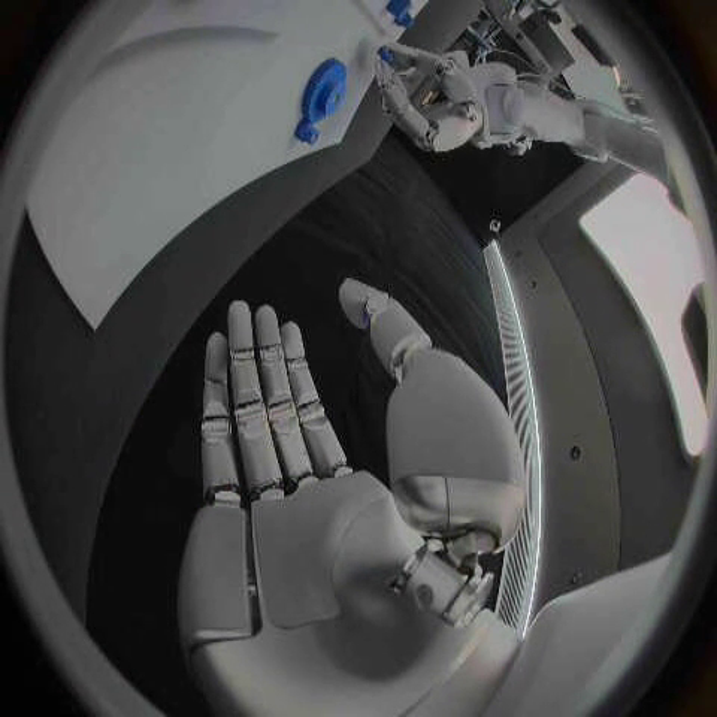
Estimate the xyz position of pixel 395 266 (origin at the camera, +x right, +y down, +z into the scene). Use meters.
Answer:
(0.218, -0.370, 0.974)

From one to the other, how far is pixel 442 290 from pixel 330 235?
0.771 m

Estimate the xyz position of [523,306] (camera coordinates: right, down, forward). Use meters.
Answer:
(1.564, -0.362, 1.411)

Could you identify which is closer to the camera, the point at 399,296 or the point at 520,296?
the point at 399,296

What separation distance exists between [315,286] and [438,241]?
1232mm

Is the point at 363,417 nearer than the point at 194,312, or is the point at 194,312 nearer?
the point at 194,312

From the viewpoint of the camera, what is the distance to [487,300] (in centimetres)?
165.2

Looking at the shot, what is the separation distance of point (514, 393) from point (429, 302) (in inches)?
37.10

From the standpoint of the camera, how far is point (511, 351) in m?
1.389

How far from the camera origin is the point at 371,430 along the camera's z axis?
61.0 centimetres

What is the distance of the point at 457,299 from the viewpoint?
1258 mm

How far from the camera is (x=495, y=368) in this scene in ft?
4.222

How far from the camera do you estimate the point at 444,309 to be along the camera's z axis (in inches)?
43.56

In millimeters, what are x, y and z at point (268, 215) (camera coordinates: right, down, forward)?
(-123, -163, 246)

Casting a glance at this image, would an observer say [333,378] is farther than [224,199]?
Yes

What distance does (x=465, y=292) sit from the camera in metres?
1.386

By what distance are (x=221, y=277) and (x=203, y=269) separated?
51mm

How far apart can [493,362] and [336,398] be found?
1334 millimetres

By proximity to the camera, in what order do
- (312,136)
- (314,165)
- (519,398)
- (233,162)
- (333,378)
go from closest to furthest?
(233,162)
(312,136)
(314,165)
(333,378)
(519,398)

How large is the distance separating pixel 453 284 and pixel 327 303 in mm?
1056

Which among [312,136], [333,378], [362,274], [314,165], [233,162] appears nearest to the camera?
[233,162]

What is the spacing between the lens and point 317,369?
58.5cm

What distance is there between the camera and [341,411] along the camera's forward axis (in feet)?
1.909
